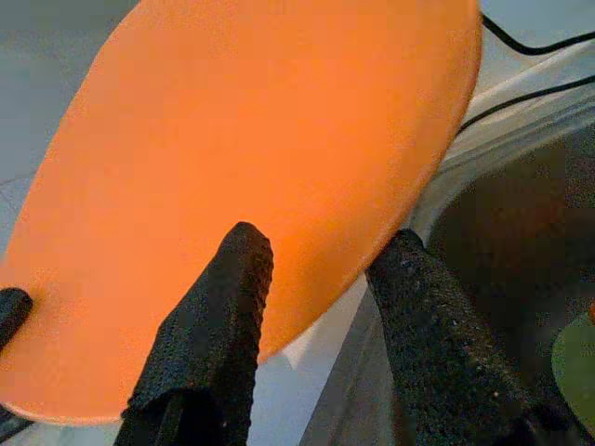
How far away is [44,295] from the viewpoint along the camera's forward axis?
0.594 feet

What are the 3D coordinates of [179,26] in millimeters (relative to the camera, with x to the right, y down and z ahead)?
(-71, -115, 223)

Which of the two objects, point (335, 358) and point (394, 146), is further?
point (335, 358)

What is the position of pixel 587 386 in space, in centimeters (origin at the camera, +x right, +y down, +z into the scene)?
(21.8, 12.8, 28.0)

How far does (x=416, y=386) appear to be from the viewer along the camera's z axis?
0.069 m

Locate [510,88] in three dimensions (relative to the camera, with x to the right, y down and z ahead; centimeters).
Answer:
(22.4, -13.6, 38.8)

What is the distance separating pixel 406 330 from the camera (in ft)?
0.244

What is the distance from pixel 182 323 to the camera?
0.066 m

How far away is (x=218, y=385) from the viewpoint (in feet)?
0.188

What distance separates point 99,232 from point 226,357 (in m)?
0.162

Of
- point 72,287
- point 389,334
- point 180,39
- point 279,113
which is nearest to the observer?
point 389,334

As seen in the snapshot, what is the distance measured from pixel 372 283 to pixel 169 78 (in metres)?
0.182

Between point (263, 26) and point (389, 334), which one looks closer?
point (389, 334)

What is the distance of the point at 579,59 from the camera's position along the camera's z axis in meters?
0.348

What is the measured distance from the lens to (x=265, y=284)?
8.6cm

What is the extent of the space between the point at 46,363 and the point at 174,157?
0.105 meters

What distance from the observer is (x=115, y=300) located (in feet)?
0.521

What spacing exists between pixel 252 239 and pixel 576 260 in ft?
1.147

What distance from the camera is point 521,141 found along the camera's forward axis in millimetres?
334

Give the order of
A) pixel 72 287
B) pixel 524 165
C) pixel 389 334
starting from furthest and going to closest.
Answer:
pixel 524 165 → pixel 72 287 → pixel 389 334

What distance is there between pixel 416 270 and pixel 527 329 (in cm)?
31.3

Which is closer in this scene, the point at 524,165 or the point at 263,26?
the point at 263,26

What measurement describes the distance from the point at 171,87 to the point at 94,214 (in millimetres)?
83
